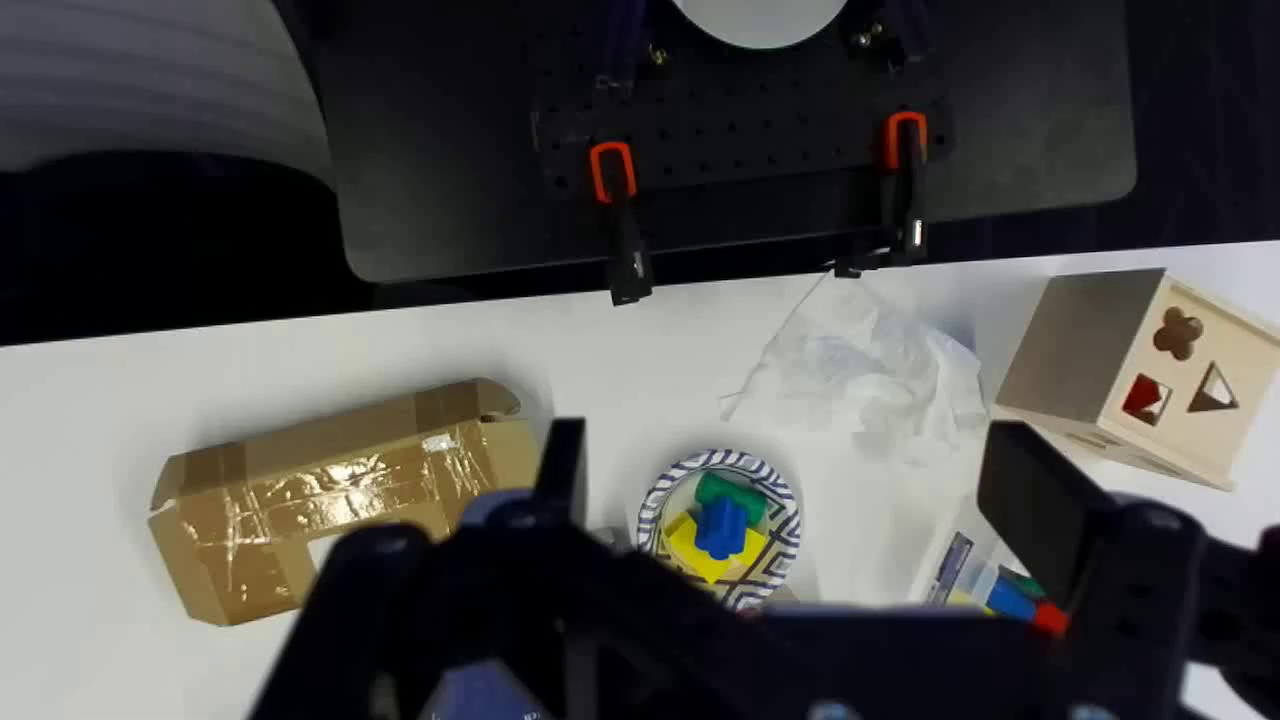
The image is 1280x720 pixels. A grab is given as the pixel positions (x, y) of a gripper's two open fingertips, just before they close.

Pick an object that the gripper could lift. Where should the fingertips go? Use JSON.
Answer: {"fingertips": [[595, 227], [649, 218]]}

